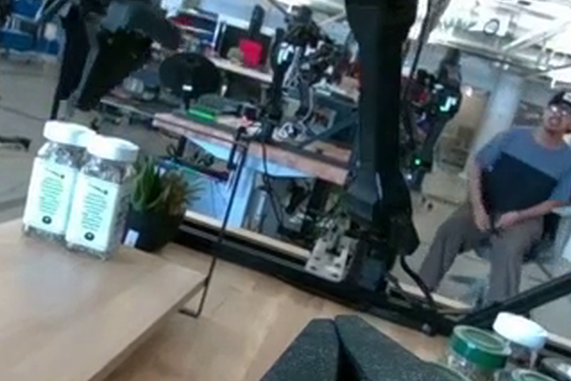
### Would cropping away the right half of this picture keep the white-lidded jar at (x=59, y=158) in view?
Yes

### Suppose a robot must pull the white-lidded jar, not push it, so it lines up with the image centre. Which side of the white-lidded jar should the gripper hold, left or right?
Right

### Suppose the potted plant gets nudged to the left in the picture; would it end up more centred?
No

